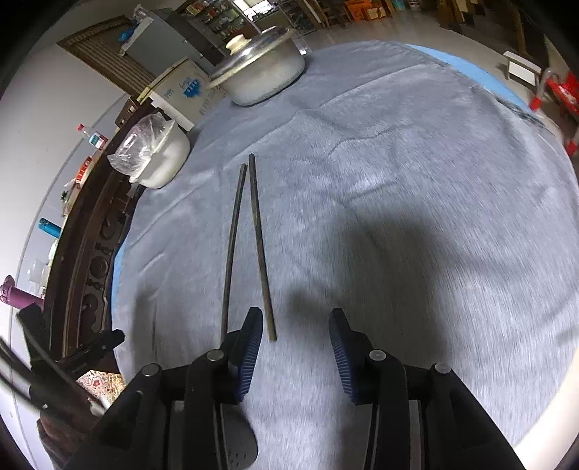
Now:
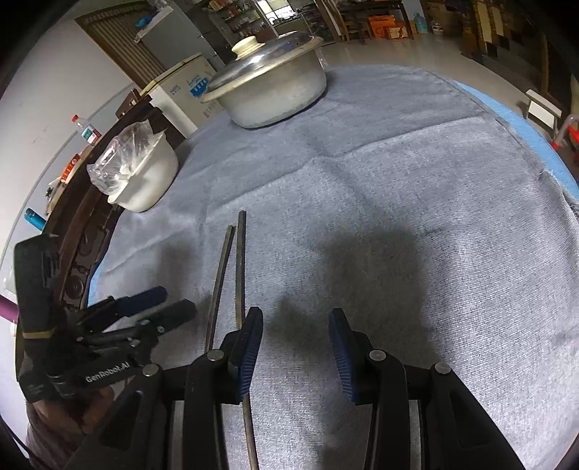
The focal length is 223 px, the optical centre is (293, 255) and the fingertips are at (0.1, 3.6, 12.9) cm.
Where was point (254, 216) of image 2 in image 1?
[261, 154]
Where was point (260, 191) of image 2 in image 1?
[263, 139]
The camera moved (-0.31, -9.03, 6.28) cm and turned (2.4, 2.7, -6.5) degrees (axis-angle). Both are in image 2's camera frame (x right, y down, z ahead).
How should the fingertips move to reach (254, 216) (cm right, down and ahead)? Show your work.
Same point in image 1: (261, 154)
Lens distortion: too large to triangulate
Depth by eye: about 22.0 cm
Right of the camera: about -3.9 cm
Down from the camera: about -4.0 cm
From the fingertips = (right, down, depth) - fingertips = (-3.9, -4.0, 22.0) - (0.1, 3.6, 12.9) = (-4.0, -7.6, 9.1) cm
Between the fingers? no
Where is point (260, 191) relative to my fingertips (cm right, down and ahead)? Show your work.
Same point in image 1: (263, 139)
Lens distortion: too large to triangulate
Depth by eye: about 23.1 cm
Right of the camera: about -3.5 cm
Down from the camera: about -6.8 cm
From the fingertips = (right, down, depth) - fingertips = (-3.5, -6.8, 23.1) - (0.1, 3.6, 12.9) = (-3.6, -10.4, 10.2) cm
Between the fingers? no
